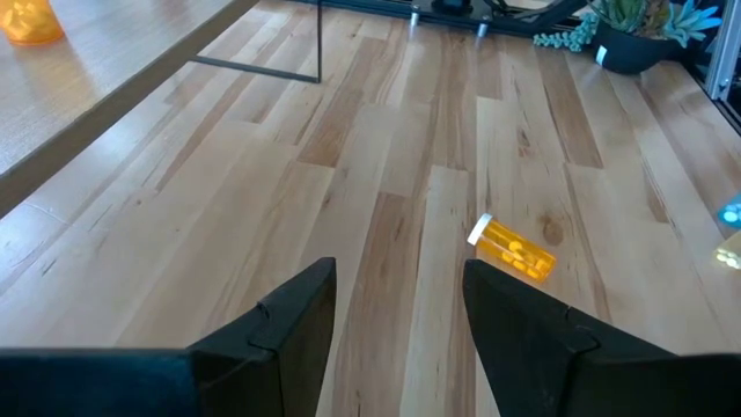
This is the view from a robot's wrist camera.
Tallying items from right to left across the image, does the yellow bottle seen at (29, 23) get tallied before the yellowish bottle seen at (492, 238)? no
If the arm is centered on the yellowish bottle seen at (492, 238) and needs to be centered on the yellow bottle seen at (29, 23), does it move left or right in the camera view? left
If you slide a card upward over the picture from the bottom, which of the yellowish bottle seen at (492, 238) or the yellow bottle seen at (29, 23) disappears sooner? the yellowish bottle
